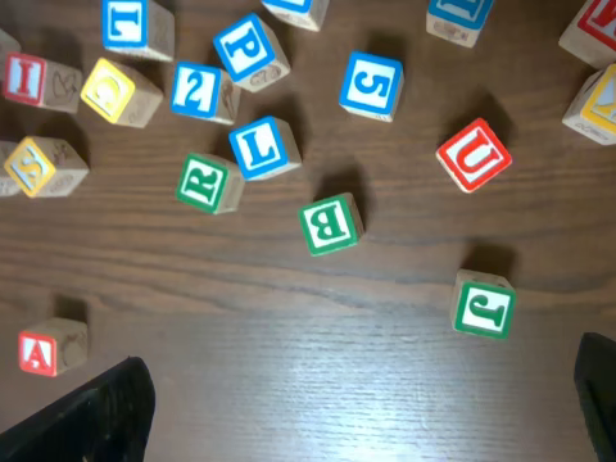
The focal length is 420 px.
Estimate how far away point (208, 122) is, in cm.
28.1
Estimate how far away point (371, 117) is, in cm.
25.9
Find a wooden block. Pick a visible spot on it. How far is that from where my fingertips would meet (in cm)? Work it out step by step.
Where the fingertips would meet: at (349, 381), depth: about 9.5 cm
Wooden block: at (53, 344), depth: about 28.9 cm
Ahead = object depth - fingertip depth = 28.9 - 9.5 = 19.4 cm
Right of the fingertips: about -20.8 cm
Down from the fingertips: about 4.6 cm
Straight-line distance = sqrt(ahead^2 + right^2 + down^2) = sqrt(19.4^2 + (-20.8)^2 + 4.6^2) = 28.8 cm
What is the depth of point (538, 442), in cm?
27.1
